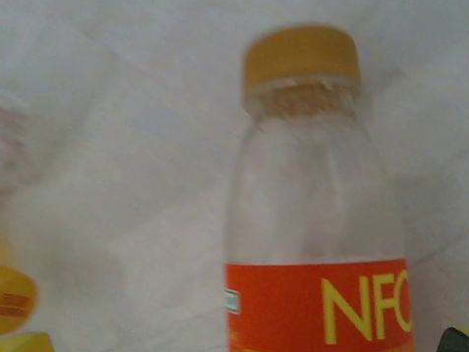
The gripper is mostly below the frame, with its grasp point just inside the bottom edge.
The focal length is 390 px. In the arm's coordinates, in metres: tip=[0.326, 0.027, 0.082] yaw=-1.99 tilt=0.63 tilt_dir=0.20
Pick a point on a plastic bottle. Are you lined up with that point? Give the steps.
Plastic bottle: pixel (321, 346)
Going straight down, the gripper lands at: (261, 337)
Error right in the picture ≈ 0.016 m
Error up in the picture ≈ -0.002 m
Picture right, in the arm's axes = (cos(yaw), sin(yaw)) = (cos(-1.99), sin(-1.99)) = (-0.407, -0.913)
Picture up, in the arm's axes = (-sin(yaw), cos(yaw)) = (0.913, -0.407)
Move = error right × picture right + error up × picture up = 0.016 × (-0.407, -0.913) + (-0.002) × (0.913, -0.407) = (-0.008, -0.014) m
Target = tip + move = (0.326, 0.027) + (-0.008, -0.014) = (0.318, 0.013) m
Length of the move = √((-0.008)² + (-0.014)²) = 0.016 m
Lined up (within 0.02 m)? 0.016 < 0.02, so yes
